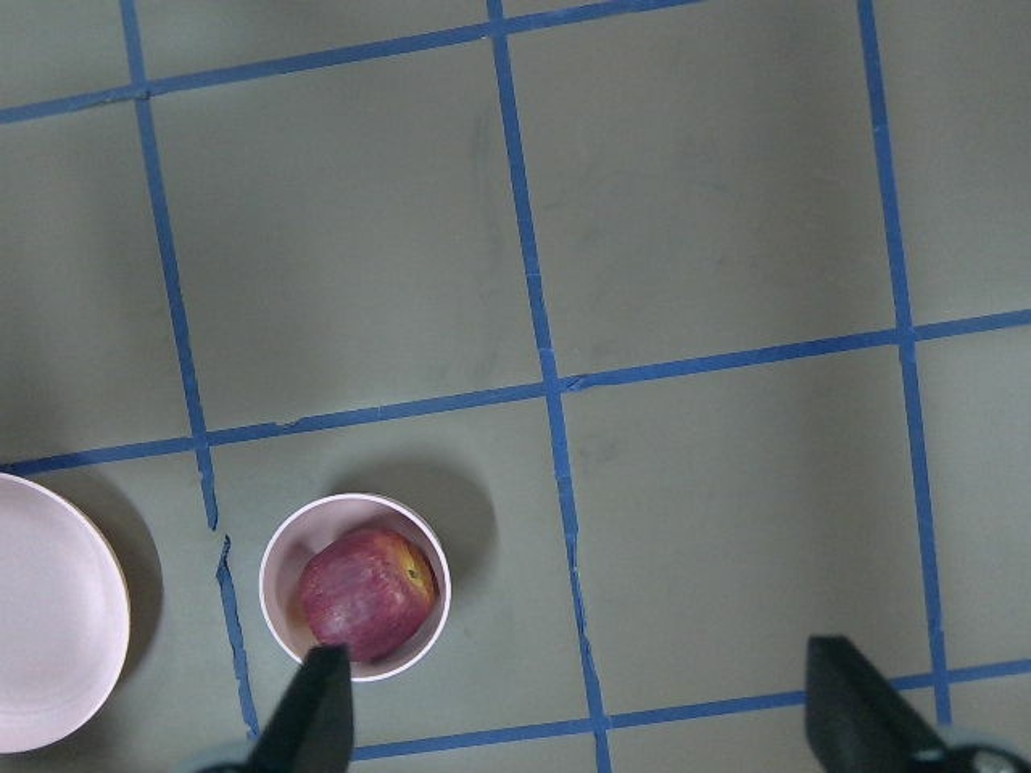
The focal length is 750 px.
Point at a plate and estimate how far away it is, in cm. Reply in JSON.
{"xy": [62, 583], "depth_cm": 52.4}
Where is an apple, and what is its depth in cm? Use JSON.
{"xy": [371, 586], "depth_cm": 46.6}
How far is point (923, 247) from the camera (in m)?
0.491
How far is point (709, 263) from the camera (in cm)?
49.6
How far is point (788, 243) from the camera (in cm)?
49.3
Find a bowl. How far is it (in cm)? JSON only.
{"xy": [327, 519], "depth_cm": 50.9}
